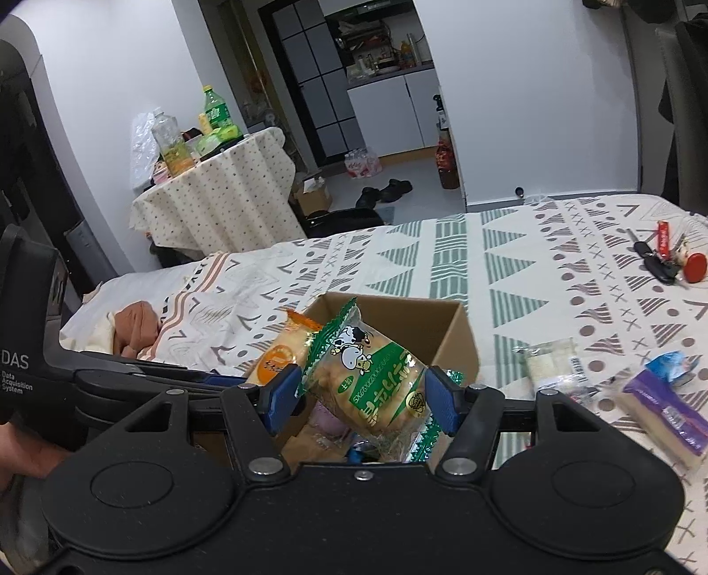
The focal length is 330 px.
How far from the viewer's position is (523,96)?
1.117 metres

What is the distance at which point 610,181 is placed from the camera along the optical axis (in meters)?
1.198

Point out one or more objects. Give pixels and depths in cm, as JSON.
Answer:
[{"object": "green pack", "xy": [372, 381], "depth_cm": 14.0}]

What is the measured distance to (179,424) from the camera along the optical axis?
6.5 centimetres

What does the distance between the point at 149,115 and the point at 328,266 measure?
1716mm

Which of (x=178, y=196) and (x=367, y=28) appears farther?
(x=367, y=28)

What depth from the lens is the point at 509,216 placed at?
1.758 ft

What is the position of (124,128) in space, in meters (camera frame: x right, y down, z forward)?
(-1.376, -0.937, 1.352)

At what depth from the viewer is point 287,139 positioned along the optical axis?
3.102 m

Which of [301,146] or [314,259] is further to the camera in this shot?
[301,146]

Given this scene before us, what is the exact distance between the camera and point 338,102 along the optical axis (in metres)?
2.912

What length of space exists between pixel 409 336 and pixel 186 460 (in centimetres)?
26.7

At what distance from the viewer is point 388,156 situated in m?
2.682

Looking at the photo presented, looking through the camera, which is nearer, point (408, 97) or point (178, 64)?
point (178, 64)

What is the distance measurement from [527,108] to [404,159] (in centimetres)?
158.3

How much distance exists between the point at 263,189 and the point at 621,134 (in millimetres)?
1554

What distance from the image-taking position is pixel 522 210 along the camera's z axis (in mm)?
540

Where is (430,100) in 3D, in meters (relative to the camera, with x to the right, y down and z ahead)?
(0.533, -1.506, 2.265)
